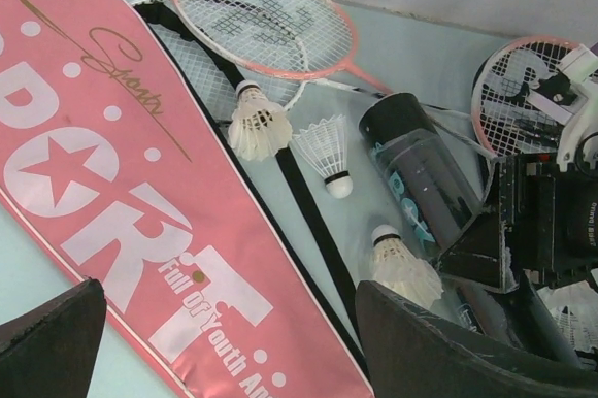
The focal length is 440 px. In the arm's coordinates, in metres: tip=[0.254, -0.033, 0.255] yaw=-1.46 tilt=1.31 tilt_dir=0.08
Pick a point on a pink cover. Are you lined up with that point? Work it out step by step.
Pink cover: at (103, 197)
Spot straight below the gripper: (194, 378)
Error right in the picture ≈ -0.090 m
Error up in the picture ≈ 0.160 m
Picture right, in the arm's axes = (cos(yaw), sin(yaw)) = (cos(-1.46), sin(-1.46)) = (0.111, -0.994)
Picture up, in the arm's axes = (-sin(yaw), cos(yaw)) = (0.994, 0.111)
Move = error right × picture right + error up × picture up = -0.090 × (0.111, -0.994) + 0.160 × (0.994, 0.111) = (0.149, 0.107) m
Target = tip + move = (0.254, -0.033) + (0.149, 0.107) = (0.403, 0.074) m
Distance to move = √(0.149² + 0.107²) = 0.183 m
Lined up (within 0.02 m)? 0.183 ≥ 0.02, so no
